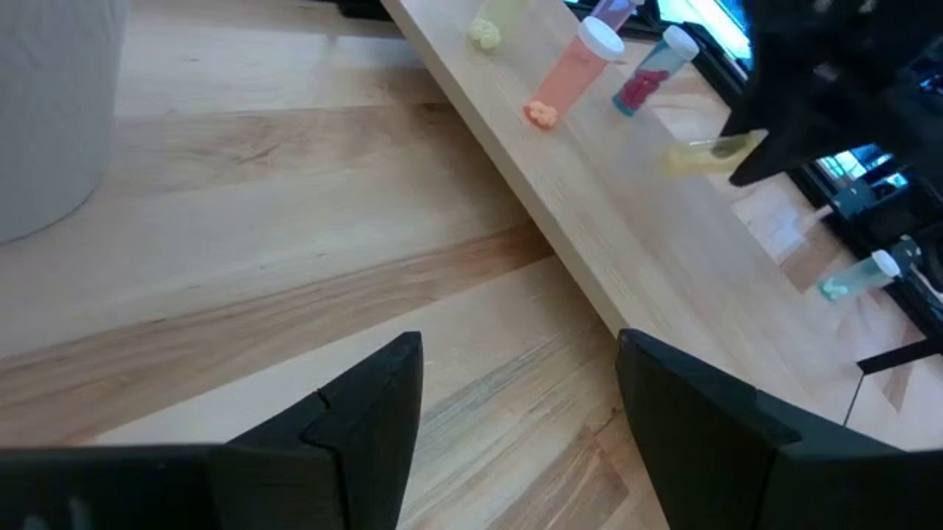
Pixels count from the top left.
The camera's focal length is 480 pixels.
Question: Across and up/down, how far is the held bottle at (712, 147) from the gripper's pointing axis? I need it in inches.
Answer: 5.7in to the right, then 0.9in up

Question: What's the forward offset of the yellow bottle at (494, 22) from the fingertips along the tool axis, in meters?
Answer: 0.252m

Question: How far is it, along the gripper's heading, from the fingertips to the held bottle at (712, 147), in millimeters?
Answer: 225mm

